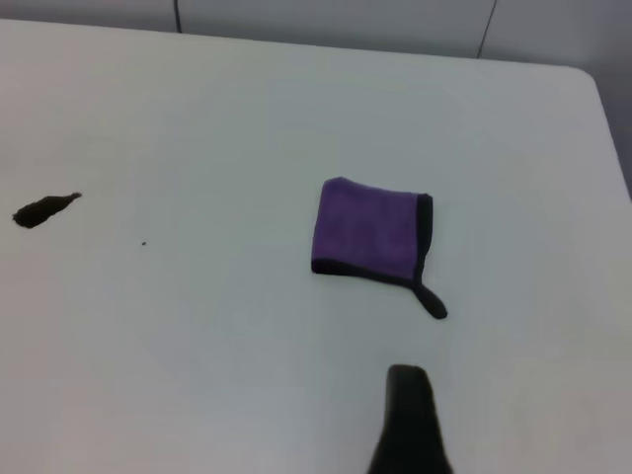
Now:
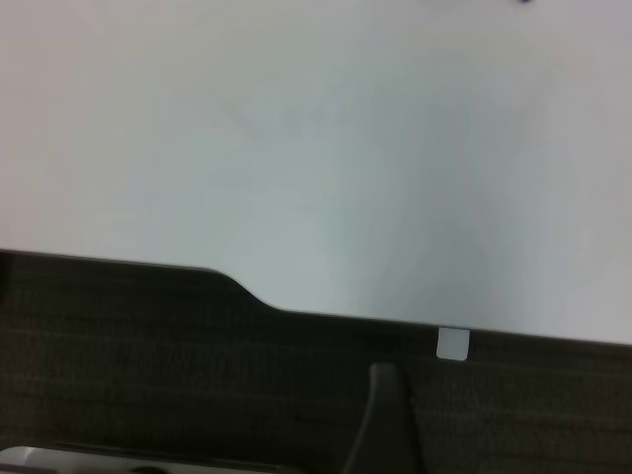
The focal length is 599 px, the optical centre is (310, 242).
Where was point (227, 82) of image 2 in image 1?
[188, 331]
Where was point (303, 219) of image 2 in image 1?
[249, 454]
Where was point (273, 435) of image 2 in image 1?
out of view
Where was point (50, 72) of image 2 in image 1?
[32, 323]
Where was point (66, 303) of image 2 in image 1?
out of view
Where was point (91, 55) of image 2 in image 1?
[71, 309]
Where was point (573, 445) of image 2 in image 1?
out of view
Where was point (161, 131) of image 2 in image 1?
[125, 374]
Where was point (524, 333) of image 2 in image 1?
out of view
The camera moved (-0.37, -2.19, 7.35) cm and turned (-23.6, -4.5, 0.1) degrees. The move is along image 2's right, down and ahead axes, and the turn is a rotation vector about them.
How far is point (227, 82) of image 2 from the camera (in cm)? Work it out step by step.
Same point in image 1: (188, 331)
Lens distortion: small
Corrected for the turn = (188, 331) rotated by (23.6, 4.5, -0.1) degrees = (235, 80)
Parallax in x = 235 − 227 = 8 px, too small to triangulate
Depth by eye ≈ 46.7 cm
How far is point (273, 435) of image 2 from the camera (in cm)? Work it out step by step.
Same point in image 1: out of view, so can't triangulate
Depth by eye ≈ 139.1 cm
